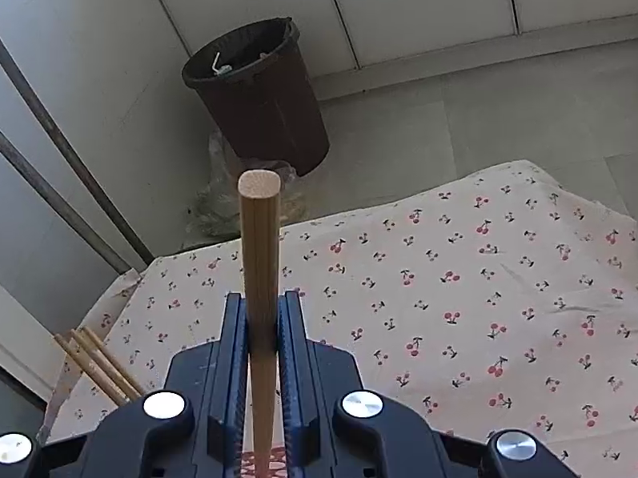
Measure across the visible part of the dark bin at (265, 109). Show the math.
Real span ≈ 21.8 cm
Opposite edges: (211, 117), (312, 89)
Apparent span = √((312 − 211)² + (117 − 89)²) = 105 px
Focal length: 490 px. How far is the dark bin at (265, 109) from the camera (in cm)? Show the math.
Depth = focal length × real span / apparent span = 490 × 21.8 / 105 = 101.7 cm
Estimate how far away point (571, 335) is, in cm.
32.8
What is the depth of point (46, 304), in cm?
68.3
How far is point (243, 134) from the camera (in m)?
1.02
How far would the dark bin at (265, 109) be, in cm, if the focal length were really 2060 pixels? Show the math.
Depth = focal length × real span / apparent span = 2060 × 21.8 / 105 = 427.7 cm
